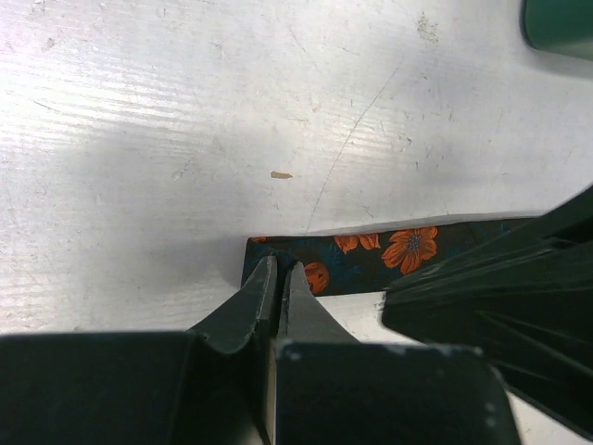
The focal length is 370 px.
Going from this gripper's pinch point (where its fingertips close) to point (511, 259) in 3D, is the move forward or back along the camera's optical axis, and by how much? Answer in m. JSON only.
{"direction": "back", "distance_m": 0.034}

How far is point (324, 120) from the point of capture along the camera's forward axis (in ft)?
0.665

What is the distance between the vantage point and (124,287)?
0.174 m

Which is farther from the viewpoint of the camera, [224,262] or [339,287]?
[339,287]

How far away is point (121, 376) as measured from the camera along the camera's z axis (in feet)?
0.101

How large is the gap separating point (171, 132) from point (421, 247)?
16.8 cm

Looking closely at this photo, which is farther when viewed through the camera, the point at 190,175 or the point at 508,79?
the point at 508,79

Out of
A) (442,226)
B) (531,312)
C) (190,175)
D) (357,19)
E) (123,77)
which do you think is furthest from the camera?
(442,226)

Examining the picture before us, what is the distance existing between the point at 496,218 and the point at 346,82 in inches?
6.57

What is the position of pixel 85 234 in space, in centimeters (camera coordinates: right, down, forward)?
(-9.4, 0.3, 16.2)

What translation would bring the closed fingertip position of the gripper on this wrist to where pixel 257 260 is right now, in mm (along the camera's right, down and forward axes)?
(-14, 1, 40)

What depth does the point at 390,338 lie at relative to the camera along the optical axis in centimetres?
25.7

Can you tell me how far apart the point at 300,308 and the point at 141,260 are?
11.1 centimetres

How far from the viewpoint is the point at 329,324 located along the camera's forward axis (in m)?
0.082

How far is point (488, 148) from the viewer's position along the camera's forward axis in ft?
0.864

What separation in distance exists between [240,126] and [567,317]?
154mm

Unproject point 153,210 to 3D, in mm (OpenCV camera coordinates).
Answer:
(-67, -7, 173)

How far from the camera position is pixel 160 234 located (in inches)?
6.93

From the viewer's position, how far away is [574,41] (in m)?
0.235

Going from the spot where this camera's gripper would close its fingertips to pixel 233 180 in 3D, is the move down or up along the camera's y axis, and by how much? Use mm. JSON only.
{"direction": "up", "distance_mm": 41}

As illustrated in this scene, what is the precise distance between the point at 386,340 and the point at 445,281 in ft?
0.474

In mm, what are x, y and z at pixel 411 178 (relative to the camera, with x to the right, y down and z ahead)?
(77, -31, 238)

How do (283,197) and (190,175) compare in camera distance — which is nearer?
(190,175)

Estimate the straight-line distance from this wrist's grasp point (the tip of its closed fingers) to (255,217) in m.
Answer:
0.054

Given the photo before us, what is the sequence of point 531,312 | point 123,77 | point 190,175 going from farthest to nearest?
point 190,175 → point 123,77 → point 531,312

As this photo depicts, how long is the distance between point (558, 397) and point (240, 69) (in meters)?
0.185

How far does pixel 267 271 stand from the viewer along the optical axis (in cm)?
12.4
